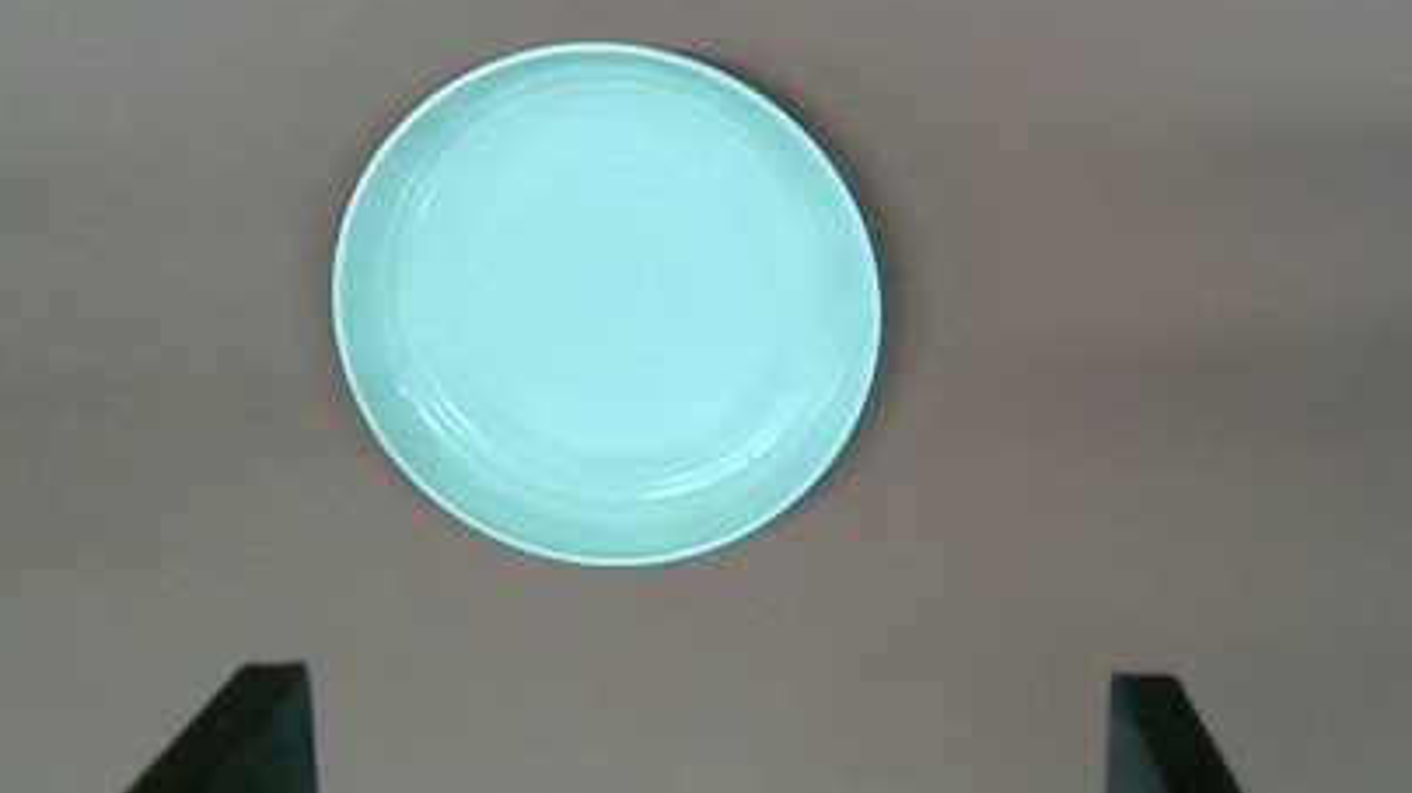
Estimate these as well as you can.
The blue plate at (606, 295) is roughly 7.8 in across.
